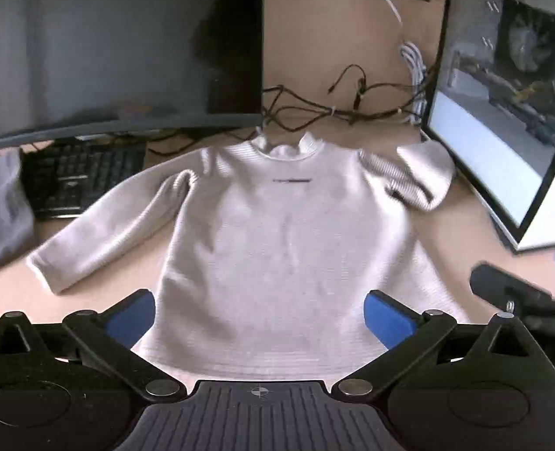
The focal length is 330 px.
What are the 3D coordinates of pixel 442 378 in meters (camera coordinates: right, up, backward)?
(0.037, -0.034, -0.061)

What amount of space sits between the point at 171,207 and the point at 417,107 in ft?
1.812

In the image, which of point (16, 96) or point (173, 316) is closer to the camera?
point (173, 316)

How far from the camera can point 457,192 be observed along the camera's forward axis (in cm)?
49.8

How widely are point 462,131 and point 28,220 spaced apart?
707mm

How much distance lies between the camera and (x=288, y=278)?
349 mm

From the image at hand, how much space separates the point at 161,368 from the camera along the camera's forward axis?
9.82 inches

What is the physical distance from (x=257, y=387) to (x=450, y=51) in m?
0.637

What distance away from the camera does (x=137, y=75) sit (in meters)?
0.384

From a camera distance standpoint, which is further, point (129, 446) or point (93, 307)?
point (93, 307)

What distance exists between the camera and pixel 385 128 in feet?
2.131

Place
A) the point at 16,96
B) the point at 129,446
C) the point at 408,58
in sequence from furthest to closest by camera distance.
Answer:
the point at 408,58, the point at 16,96, the point at 129,446

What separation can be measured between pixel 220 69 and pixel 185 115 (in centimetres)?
8.1

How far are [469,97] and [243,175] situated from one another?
1.347 feet

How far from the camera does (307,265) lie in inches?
14.35

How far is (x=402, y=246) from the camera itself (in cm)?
37.7

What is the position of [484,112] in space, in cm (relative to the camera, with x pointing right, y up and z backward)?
(33.9, 17.7, -43.5)

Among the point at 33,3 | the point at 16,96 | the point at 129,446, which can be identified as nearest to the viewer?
the point at 129,446

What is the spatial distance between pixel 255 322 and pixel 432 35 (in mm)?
650

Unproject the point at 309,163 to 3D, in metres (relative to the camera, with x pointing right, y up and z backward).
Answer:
(0.051, 0.098, -0.514)

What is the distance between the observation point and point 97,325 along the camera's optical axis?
3.46 inches

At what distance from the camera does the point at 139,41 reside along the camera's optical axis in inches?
13.99

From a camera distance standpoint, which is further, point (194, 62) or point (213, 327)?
point (194, 62)
